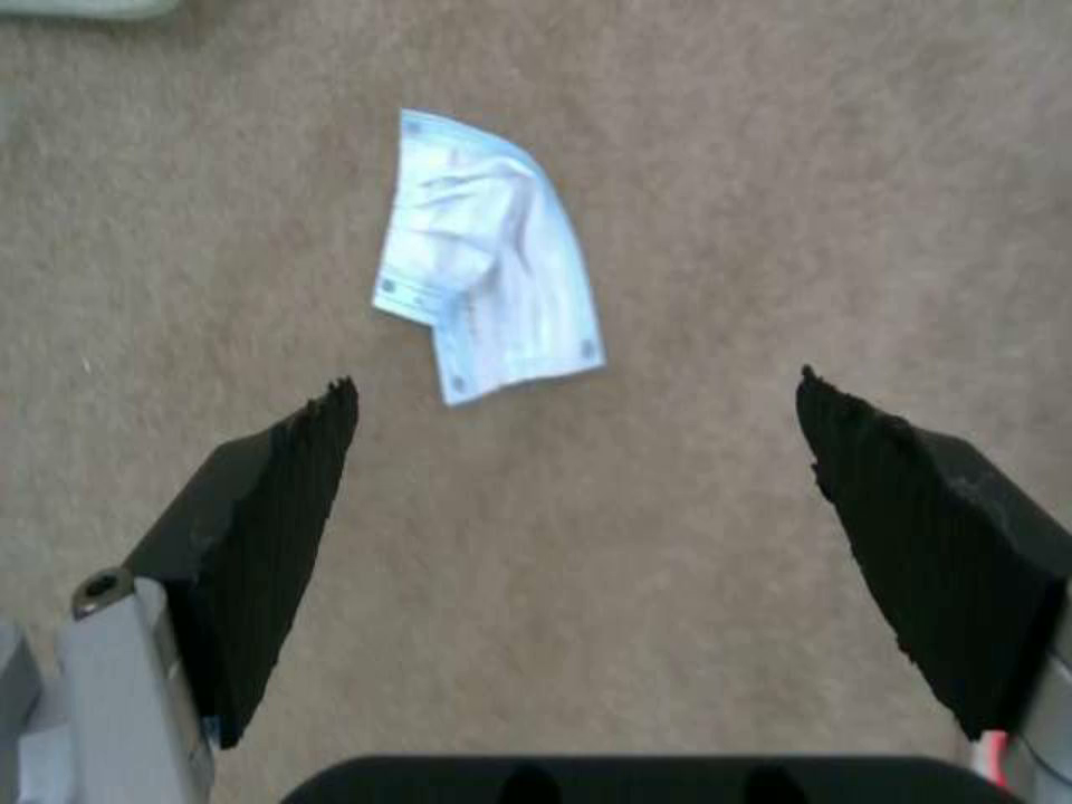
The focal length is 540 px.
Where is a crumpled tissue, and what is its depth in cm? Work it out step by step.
Position in the image: (486, 285)
Endpoints: (378, 272), (570, 220)
Apparent span = √((570 - 378)² + (272 - 220)²) = 199 px
Actual span ≈ 10.7 cm
Depth = focal length · actual span / apparent span = 540 · 10.7 / 199 = 29.0 cm
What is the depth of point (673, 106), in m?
0.34
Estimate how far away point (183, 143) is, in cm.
27.5
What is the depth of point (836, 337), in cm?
34.0
